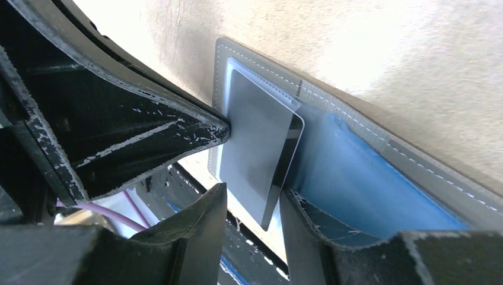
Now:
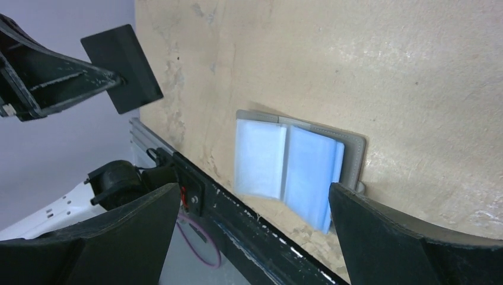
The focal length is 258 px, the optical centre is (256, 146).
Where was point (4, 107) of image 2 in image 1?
moved
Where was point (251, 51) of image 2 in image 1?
out of view
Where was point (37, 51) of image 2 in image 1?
moved
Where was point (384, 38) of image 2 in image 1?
out of view
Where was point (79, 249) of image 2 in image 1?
on the gripper
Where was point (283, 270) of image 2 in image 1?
out of view
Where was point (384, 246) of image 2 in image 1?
on the gripper
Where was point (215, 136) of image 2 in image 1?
hidden
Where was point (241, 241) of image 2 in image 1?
hidden
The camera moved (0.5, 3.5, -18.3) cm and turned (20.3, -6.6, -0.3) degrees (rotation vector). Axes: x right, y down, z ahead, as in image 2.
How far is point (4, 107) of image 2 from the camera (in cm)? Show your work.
Same point in image 1: it moved, so can't triangulate
Depth by eye ≈ 22.5 cm
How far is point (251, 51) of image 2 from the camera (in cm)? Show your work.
Same point in image 1: out of view, so can't triangulate
Depth by eye ≈ 31.5 cm
